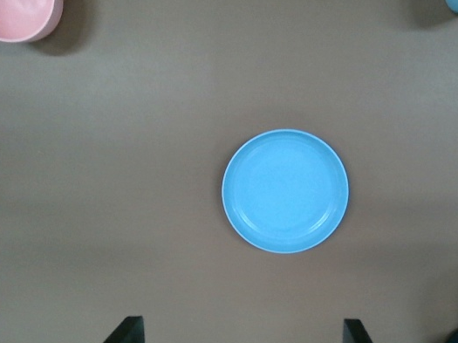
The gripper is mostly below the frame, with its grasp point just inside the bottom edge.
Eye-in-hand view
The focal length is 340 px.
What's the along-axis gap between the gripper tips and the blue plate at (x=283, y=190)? 0.389 meters
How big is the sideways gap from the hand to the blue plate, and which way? right by 0.038 meters
